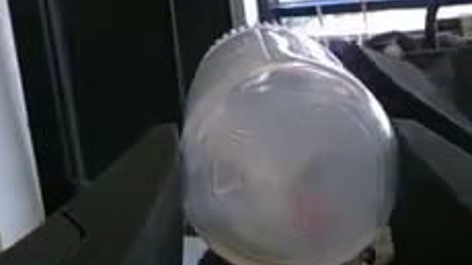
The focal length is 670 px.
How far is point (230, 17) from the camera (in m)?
3.440
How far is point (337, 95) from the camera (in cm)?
9.4
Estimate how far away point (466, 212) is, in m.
0.074
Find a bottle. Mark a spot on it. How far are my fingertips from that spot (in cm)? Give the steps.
Where the fingertips would meet: at (289, 149), depth ≈ 10.9 cm
Bottle: at (286, 140), depth ≈ 9.4 cm
Forward = object depth − fingertip depth = 9.4 − 10.9 = -1.5 cm
Right of the fingertips ≈ -0.2 cm
Down from the fingertips ≈ -0.4 cm
Distance = √(forward² + right² + down²) = √((-1.5)² + (-0.2)² + (-0.4)²) = 1.6 cm
